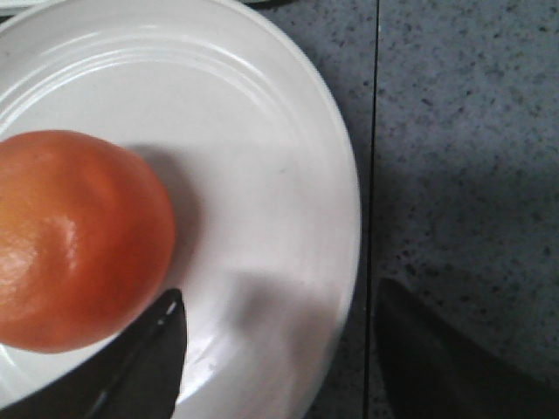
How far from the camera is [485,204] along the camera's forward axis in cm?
14.8

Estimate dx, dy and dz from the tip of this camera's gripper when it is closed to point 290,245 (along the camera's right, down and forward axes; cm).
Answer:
(0.2, -1.6, 3.4)

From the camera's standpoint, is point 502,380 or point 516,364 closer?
point 502,380

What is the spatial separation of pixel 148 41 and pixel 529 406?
0.18 metres

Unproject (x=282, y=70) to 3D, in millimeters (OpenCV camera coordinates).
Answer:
(2, -46, 154)

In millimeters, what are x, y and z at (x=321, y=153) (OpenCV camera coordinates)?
(15, -16, 145)

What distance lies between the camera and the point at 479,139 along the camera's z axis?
155 mm

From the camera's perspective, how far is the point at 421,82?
0.17 metres

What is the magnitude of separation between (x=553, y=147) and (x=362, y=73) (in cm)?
7.2

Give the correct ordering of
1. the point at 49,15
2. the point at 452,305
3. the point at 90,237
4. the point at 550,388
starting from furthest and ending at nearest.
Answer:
the point at 49,15
the point at 452,305
the point at 90,237
the point at 550,388

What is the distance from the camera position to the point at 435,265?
146 millimetres

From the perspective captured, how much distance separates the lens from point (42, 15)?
18.5cm

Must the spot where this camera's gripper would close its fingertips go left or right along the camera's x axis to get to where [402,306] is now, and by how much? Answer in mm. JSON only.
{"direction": "right", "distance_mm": 25}

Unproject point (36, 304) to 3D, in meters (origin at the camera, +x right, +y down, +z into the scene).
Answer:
(-0.063, 0.027, 0.114)

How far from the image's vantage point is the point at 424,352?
0.08m

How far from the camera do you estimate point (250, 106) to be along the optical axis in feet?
0.56

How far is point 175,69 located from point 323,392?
0.456ft

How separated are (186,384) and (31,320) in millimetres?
58

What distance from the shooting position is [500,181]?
0.15 metres

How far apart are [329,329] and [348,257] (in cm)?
2.1

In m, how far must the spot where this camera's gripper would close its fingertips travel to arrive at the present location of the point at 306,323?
0.02

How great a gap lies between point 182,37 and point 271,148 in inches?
2.49

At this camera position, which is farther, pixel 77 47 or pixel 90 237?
pixel 77 47

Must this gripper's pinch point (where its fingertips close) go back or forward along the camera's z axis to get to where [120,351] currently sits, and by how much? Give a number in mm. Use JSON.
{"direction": "back", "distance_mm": 34}

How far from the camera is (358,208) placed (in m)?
0.13

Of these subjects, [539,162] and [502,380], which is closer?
[502,380]

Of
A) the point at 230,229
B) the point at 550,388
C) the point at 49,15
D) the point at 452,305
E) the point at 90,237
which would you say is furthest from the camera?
the point at 49,15
